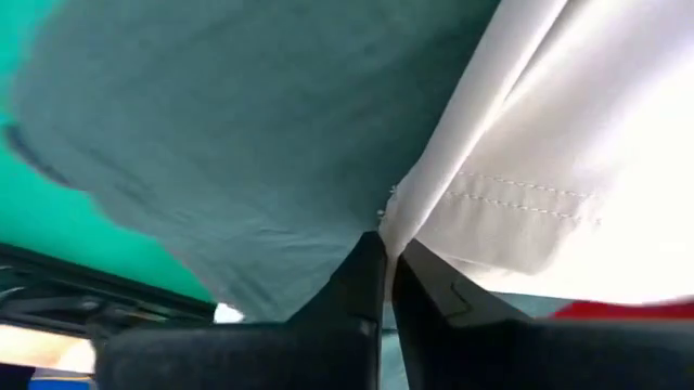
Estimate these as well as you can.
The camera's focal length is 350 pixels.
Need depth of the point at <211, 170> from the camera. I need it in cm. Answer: 12.3 centimeters
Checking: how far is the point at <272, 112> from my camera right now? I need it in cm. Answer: 10.9 centimeters
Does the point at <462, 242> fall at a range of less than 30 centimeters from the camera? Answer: yes
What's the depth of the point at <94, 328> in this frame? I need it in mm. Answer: 284 millimeters
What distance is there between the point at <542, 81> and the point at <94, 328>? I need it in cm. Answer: 35.2 centimeters
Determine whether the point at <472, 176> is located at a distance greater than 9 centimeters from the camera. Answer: yes
